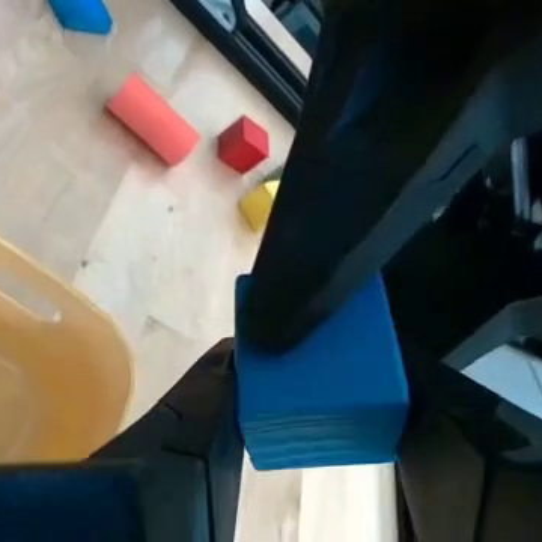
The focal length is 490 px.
Q1. Which way should the red block at (x=139, y=106) slide to reach the nearer side edge of the photo, left or right?
A1. Left

Q2. Splitting the image with a vertical line between the yellow block at (x=255, y=204) and the red block at (x=139, y=106), is the yellow block at (x=255, y=204) in the right or left part?
A2. Right

Q3. Suppose you list the objects from nearest to farthest relative to the camera. Is the yellow block at (x=255, y=204) listed later than the small blue wooden cube at (x=322, y=393)?
A3. Yes

